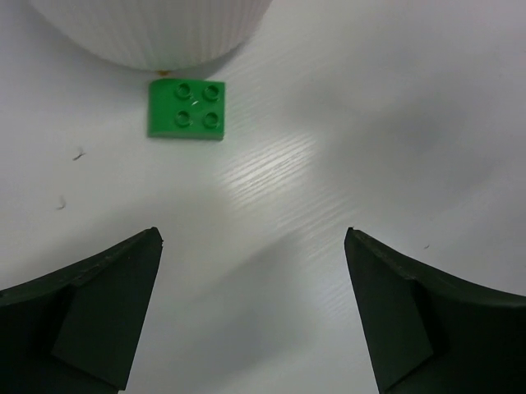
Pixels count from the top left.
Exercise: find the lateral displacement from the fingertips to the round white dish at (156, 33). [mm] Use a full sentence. With respect to the gripper tips, the lateral displacement of the round white dish at (156, 33) is 41 mm left.
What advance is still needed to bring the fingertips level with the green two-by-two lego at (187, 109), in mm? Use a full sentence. Along the tool axis, the green two-by-two lego at (187, 109) sits beyond the tool tip by 80 mm.
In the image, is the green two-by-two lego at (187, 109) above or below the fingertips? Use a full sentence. In the image, the green two-by-two lego at (187, 109) is above the fingertips.
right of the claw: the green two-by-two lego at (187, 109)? nope
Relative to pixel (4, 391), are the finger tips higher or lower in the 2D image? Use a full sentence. In the 2D image, the finger tips appear higher than pixel (4, 391).
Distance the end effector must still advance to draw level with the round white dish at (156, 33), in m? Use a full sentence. To be level with the round white dish at (156, 33), the gripper must still advance 0.063 m.
